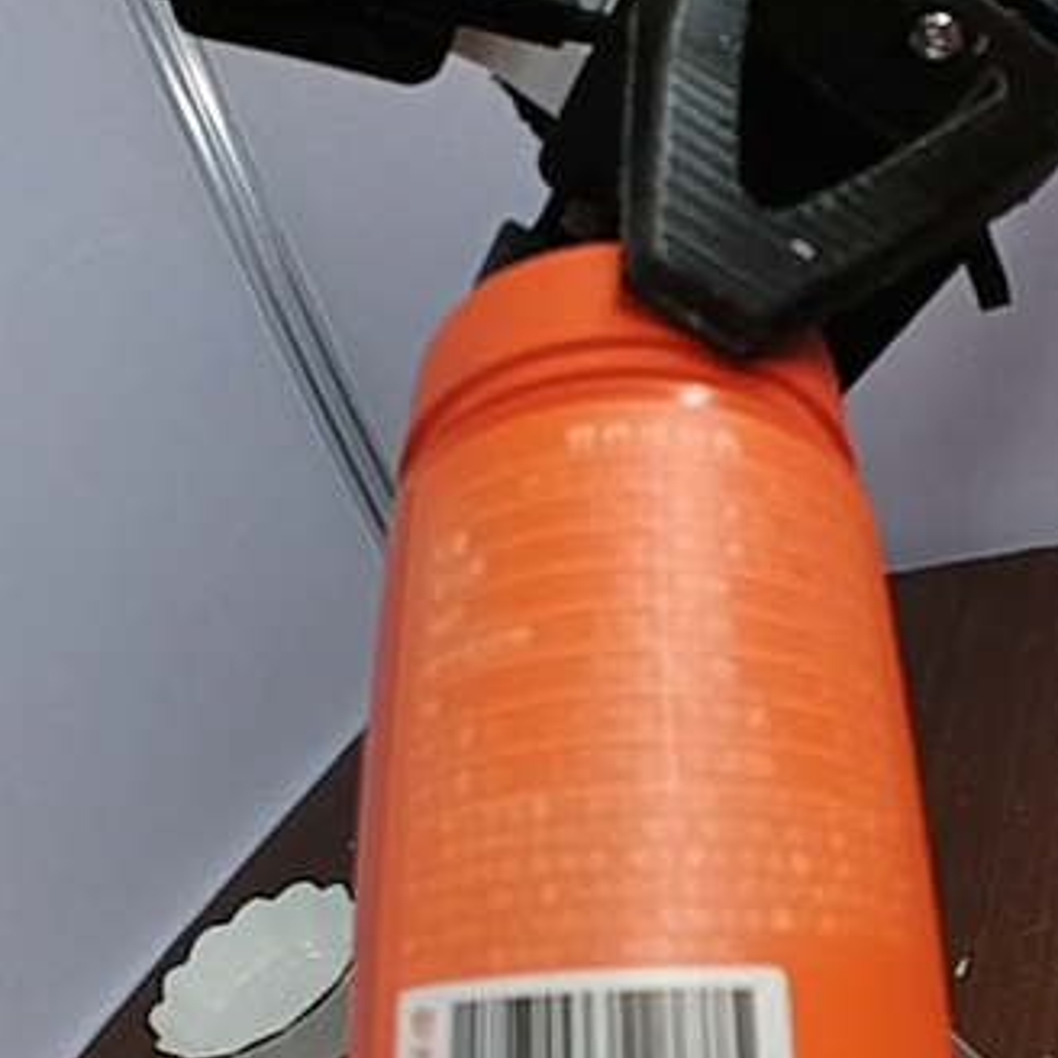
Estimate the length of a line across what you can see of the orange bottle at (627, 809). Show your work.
Real size ≈ 4.7 cm
Opposite edges: (366, 809), (920, 809)
Apparent size = 920 - 366 = 554 px
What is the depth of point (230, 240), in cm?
85.1
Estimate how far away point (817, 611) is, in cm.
9.0
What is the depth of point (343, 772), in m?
0.803
